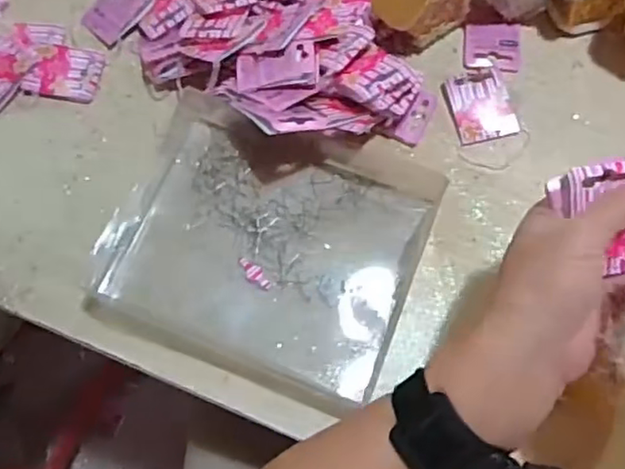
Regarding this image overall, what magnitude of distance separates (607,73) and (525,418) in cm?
32.4

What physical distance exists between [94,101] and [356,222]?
0.24 metres

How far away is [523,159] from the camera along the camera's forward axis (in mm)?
482

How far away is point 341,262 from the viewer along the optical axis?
0.46 metres

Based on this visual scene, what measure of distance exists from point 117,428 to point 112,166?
77.8cm

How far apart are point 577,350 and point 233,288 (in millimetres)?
240

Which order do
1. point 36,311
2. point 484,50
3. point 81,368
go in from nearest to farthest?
1. point 36,311
2. point 484,50
3. point 81,368

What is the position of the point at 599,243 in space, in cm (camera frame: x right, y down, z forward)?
(14.1, 0.4, 30.9)

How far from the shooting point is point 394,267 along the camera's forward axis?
0.46 meters

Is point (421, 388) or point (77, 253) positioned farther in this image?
point (77, 253)

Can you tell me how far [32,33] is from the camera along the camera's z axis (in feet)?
1.74

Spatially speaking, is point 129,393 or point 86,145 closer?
point 86,145

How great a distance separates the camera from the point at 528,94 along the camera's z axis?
0.50 m

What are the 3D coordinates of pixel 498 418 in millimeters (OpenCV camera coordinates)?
(91, 90, 307)

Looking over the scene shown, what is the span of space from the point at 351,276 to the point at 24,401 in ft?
2.45

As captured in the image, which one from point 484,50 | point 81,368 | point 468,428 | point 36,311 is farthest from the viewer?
point 81,368

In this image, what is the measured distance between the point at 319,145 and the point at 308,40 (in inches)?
3.10

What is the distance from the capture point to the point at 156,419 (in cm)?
118.0

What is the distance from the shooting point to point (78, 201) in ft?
1.60

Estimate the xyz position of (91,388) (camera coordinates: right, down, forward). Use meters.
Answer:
(-0.380, 0.265, 1.086)

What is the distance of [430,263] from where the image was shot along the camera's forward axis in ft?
1.51

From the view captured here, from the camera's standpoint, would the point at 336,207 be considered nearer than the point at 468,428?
No

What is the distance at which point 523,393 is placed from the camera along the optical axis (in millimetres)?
307
